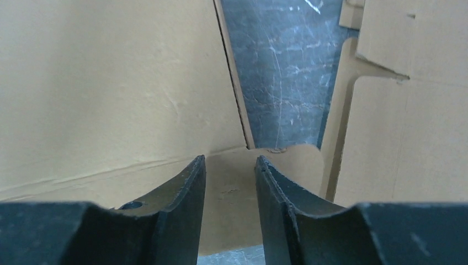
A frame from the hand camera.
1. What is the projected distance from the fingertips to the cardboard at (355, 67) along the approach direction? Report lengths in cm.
9.6 cm
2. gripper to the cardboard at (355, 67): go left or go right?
Right
